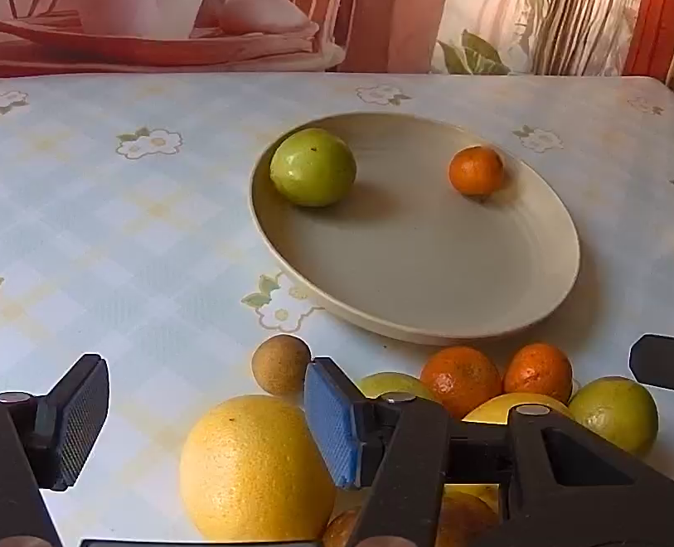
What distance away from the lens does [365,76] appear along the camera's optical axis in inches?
20.73

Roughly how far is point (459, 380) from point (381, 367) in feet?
0.161

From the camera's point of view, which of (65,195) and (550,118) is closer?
(65,195)

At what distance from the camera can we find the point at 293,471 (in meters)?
0.194

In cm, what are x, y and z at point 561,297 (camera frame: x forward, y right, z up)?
(31.3, 12.0, -1.4)

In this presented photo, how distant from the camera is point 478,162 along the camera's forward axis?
38.3 cm

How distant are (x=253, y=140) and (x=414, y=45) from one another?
13.04 inches

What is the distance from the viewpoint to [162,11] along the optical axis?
541 millimetres

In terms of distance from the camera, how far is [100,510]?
219 millimetres

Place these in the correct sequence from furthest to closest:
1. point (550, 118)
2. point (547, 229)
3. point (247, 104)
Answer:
point (550, 118) → point (247, 104) → point (547, 229)

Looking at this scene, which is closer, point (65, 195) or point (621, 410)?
point (621, 410)

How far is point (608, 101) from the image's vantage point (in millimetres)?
572

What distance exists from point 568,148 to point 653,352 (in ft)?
1.003

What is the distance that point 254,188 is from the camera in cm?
33.4

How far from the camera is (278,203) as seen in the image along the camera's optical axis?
13.78 inches

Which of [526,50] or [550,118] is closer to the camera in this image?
[550,118]

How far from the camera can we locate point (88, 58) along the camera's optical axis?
558mm

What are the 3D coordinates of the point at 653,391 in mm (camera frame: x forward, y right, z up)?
(313, 183, -68)

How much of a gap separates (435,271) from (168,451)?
177mm

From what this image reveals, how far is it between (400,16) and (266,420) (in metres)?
0.546

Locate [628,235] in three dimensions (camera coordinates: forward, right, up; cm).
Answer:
(41.1, 21.3, 2.2)

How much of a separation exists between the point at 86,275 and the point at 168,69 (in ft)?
1.156

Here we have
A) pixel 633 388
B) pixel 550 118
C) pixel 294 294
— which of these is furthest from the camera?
pixel 550 118
